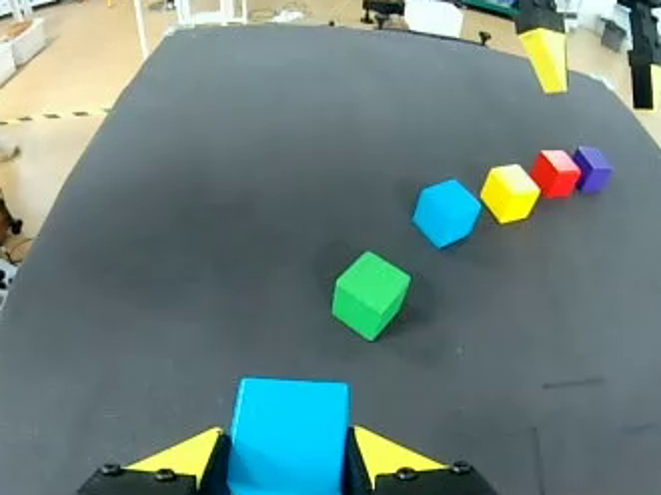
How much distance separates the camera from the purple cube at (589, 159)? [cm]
30.7 centimetres
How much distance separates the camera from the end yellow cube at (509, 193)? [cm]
27.3 centimetres
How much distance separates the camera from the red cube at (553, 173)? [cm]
29.7 centimetres
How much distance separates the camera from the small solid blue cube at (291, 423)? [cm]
10.0 centimetres
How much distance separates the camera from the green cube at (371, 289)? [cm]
21.7 centimetres
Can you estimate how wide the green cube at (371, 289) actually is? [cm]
3.3 centimetres
